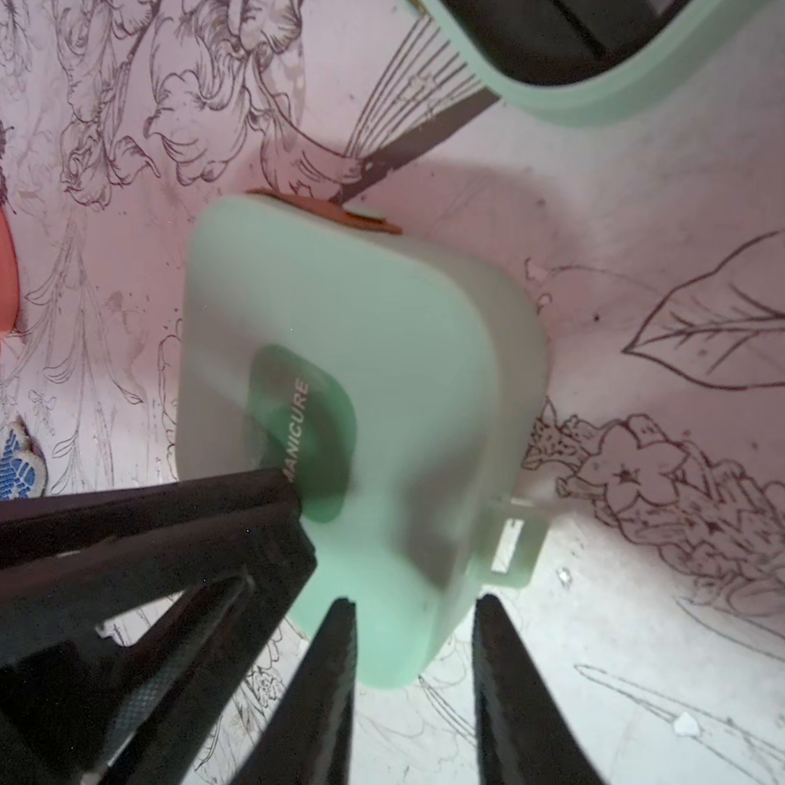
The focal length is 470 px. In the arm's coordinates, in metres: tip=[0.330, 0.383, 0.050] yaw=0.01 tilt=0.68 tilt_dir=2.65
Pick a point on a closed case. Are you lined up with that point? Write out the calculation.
Closed case: pixel (392, 309)
Spot straight below the gripper: (447, 595)
Error right in the image ≈ -0.013 m
Error up in the image ≈ 0.058 m
Image right, in the arm's axes = (cos(yaw), sin(yaw)) = (cos(0.01), sin(0.01)) = (1.000, 0.010)
Image up, in the arm's axes = (-sin(yaw), cos(yaw)) = (-0.010, 1.000)
Move = error right * image right + error up * image up = -0.013 * (1.000, 0.010) + 0.058 * (-0.010, 1.000) = (-0.014, 0.058) m
New position = tip + move = (0.330, 0.383) + (-0.014, 0.058) = (0.316, 0.441) m
Length of the move = sqrt((-0.014)^2 + 0.058^2) = 0.060 m
Lined up (within 0.02 m)? 0.060 >= 0.02, so no
